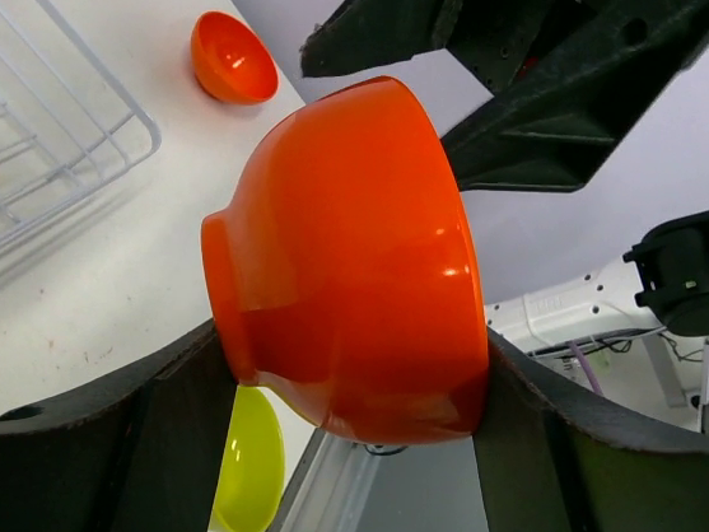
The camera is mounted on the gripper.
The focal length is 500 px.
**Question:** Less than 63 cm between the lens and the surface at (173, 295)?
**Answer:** Yes.

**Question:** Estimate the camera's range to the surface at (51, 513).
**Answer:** 6 cm.

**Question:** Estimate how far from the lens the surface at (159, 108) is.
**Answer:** 54 cm.

